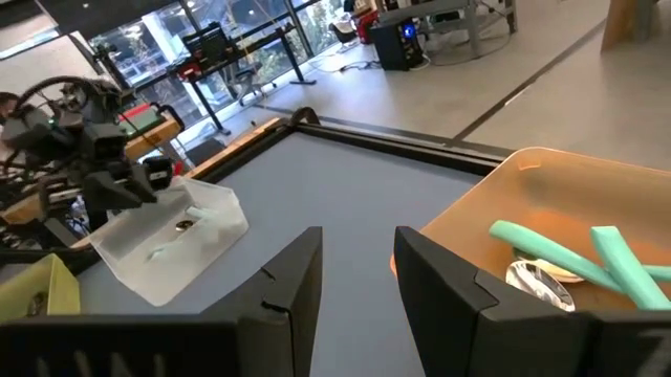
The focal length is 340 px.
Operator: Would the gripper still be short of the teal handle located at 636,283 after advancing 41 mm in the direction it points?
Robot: yes
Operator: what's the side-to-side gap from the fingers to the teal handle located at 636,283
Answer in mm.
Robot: 190 mm right
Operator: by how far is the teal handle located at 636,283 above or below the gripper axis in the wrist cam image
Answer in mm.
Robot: 81 mm down
